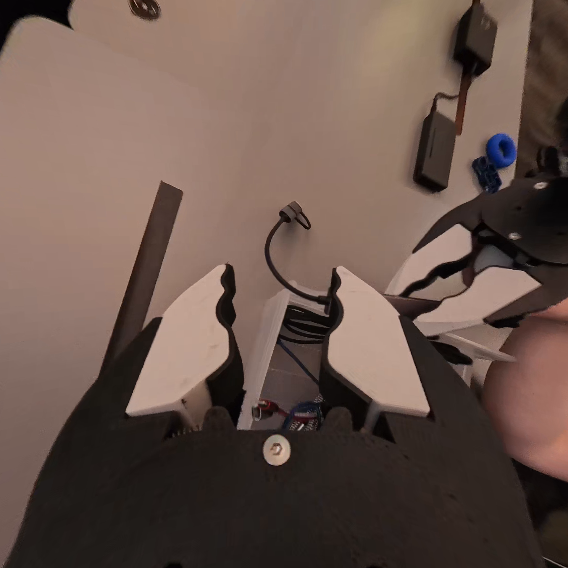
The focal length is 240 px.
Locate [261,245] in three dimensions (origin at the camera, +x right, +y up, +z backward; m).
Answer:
(-0.027, 0.047, -0.287)

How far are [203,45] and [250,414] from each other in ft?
1.484

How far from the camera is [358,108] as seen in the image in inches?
15.12

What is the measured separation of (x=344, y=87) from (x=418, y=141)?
160mm

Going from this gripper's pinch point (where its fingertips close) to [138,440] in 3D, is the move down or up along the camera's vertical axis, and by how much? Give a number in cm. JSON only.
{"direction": "down", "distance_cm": 4.5}

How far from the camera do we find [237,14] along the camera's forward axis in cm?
32.9

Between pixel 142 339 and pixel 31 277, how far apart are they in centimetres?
22.7

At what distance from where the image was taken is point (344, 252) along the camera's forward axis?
323 millimetres

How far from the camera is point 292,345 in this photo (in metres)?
0.289

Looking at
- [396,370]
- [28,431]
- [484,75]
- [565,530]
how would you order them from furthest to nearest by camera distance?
[484,75] > [565,530] > [28,431] > [396,370]

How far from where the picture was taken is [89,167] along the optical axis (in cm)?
23.7

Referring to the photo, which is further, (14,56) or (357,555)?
(14,56)

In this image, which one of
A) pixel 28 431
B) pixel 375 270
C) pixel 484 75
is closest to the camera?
pixel 28 431

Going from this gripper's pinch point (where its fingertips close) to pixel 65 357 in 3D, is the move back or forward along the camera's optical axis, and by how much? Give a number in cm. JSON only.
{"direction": "forward", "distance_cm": 7.6}

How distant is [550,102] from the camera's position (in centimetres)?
174.5

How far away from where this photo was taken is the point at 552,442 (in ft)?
0.985

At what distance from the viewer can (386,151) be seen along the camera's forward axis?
0.392m

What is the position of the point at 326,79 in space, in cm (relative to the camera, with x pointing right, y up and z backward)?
(6.5, 31.5, -36.8)

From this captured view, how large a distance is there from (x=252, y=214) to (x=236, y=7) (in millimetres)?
303

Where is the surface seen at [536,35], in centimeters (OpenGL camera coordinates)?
(185.2, 182.4, -174.6)

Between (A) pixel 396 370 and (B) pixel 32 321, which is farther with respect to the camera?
(B) pixel 32 321

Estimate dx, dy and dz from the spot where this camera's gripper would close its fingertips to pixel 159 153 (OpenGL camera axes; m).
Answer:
(-0.134, 0.132, -0.114)

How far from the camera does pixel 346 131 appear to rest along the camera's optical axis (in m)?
0.371

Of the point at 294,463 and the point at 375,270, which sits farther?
the point at 375,270

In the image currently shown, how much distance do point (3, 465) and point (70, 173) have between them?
0.265 meters

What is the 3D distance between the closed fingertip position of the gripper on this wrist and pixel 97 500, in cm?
11.6

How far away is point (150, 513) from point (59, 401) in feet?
0.854
